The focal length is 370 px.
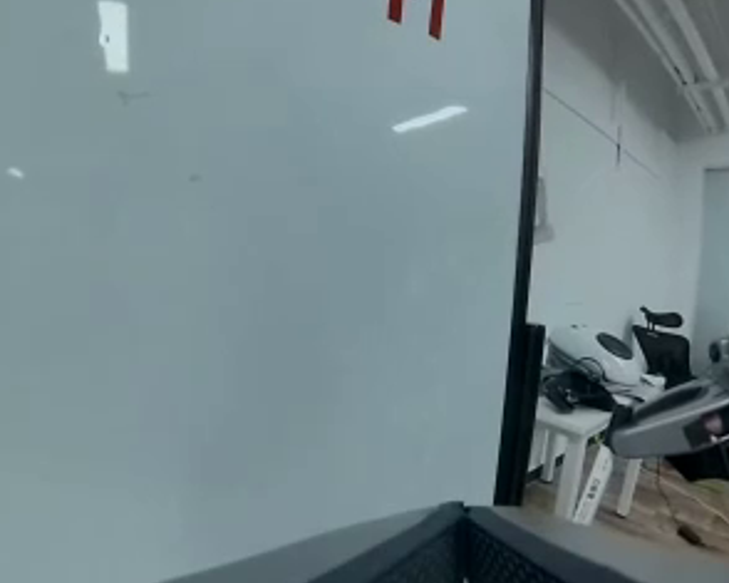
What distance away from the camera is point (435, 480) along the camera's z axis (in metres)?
0.29

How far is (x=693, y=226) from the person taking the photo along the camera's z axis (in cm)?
264.7

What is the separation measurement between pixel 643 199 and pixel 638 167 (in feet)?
0.85

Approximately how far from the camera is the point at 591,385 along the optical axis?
3.700 ft

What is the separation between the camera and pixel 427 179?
0.851 feet

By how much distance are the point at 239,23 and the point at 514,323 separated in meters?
0.31

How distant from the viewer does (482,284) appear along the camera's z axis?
0.30 metres

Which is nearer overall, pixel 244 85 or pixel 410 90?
pixel 244 85

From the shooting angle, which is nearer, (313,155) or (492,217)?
(313,155)

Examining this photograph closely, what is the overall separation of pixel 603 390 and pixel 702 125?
10.344 feet

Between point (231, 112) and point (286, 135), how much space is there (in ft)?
0.10

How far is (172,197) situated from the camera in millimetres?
183

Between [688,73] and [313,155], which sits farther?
[688,73]

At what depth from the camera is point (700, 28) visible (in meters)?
1.78

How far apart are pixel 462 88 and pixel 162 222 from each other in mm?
229

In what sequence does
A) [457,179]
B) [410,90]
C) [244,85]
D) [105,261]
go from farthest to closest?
[457,179]
[410,90]
[244,85]
[105,261]

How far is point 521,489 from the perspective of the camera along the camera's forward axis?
34.1 cm

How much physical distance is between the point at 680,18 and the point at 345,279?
2.58 metres

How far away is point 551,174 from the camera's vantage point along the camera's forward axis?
1734mm

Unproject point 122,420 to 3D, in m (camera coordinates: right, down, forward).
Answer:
(-0.126, 0.062, 0.177)

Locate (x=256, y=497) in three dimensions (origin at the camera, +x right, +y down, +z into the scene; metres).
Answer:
(-0.071, 0.124, 0.214)

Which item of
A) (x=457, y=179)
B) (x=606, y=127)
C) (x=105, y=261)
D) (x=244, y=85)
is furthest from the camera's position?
(x=606, y=127)

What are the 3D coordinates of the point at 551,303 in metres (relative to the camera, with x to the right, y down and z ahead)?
(0.984, 0.056, 1.811)
